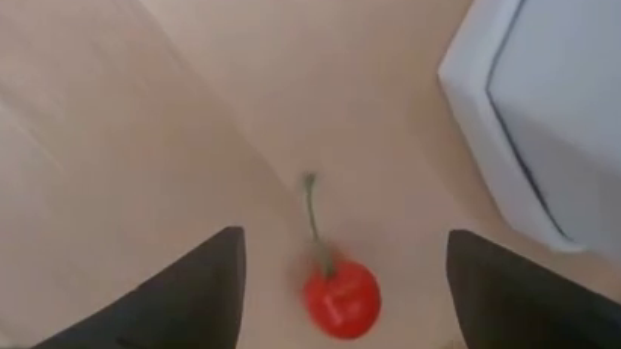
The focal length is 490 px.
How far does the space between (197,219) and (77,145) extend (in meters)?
0.04

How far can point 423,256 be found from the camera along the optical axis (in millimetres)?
183

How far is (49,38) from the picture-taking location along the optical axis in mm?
138

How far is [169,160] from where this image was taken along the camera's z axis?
153mm

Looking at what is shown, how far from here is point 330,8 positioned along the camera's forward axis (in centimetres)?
15.9

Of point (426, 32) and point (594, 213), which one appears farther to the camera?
point (426, 32)

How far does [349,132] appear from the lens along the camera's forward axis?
0.549 feet

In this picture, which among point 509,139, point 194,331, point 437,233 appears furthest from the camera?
point 437,233

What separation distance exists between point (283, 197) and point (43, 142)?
7.5 cm

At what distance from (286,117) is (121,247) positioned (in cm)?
6.7

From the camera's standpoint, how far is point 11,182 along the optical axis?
14.1cm

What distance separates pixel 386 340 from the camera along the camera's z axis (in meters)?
0.18

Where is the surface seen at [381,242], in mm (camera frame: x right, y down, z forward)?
(26, 25, 177)

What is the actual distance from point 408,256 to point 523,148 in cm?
5.7

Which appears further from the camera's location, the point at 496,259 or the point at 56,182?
the point at 56,182

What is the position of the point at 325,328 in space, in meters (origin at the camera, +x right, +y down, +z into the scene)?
(0.005, 0.051, 0.160)

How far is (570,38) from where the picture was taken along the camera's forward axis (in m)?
0.12

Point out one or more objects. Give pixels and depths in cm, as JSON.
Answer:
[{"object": "small cherry", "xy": [340, 299], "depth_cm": 15.8}]
